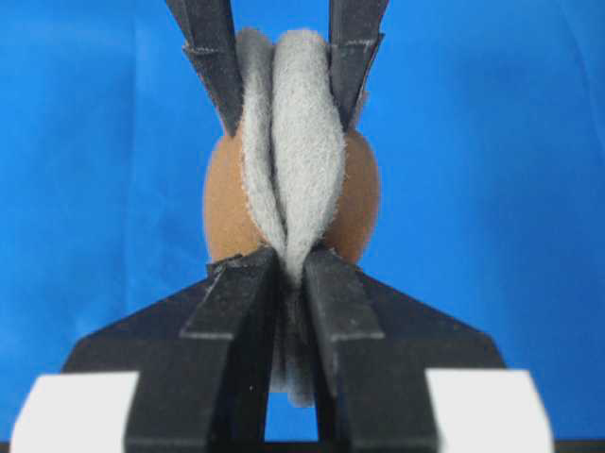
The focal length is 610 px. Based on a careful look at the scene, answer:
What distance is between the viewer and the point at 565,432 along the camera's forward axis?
295 mm

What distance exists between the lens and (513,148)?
366 millimetres

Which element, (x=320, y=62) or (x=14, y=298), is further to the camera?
(x=14, y=298)

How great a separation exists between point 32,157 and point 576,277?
0.33 metres

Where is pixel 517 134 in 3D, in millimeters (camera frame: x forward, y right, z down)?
(370, 132, -61)

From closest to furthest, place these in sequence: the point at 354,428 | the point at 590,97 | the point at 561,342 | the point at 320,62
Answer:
1. the point at 354,428
2. the point at 320,62
3. the point at 561,342
4. the point at 590,97

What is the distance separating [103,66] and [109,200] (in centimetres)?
10.4

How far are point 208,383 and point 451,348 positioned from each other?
0.03 metres

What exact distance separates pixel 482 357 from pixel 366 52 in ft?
0.25

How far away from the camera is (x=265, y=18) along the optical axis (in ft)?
1.38

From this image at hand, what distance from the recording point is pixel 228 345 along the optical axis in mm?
78

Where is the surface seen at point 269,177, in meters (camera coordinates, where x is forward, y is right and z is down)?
(0.156, -0.007, -0.015)

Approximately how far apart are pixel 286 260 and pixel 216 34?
54mm

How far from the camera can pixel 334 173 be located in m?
0.15

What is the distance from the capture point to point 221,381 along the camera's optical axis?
0.234 feet

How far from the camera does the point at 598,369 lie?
0.31 meters

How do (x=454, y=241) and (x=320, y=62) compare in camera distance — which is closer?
(x=320, y=62)

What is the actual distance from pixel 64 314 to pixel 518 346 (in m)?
0.24

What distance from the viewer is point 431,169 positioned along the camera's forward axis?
14.28 inches

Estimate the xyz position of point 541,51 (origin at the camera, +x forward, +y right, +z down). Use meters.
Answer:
(0.397, 0.157, -0.119)

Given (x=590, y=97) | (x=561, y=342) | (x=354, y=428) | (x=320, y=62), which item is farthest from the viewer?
(x=590, y=97)

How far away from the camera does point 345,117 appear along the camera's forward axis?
16.0 centimetres
